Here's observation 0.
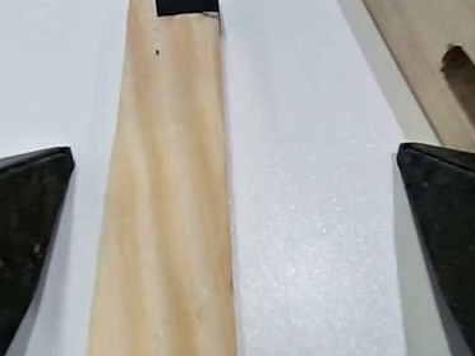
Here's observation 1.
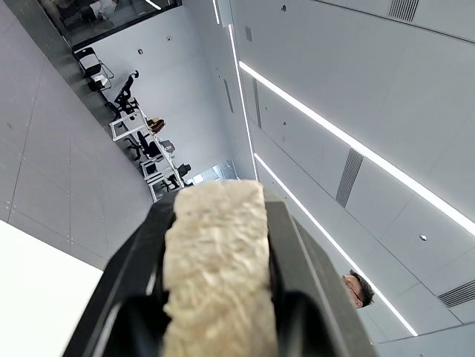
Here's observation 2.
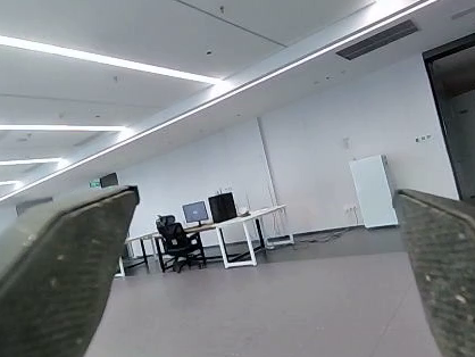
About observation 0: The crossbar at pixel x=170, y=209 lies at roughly 0.085 m from the camera.
